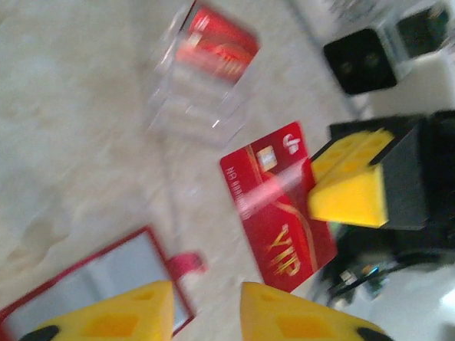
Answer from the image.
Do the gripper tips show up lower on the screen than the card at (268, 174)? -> Yes.
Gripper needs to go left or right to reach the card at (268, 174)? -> Right.
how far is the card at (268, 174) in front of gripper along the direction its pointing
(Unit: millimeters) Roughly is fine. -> 70 mm.
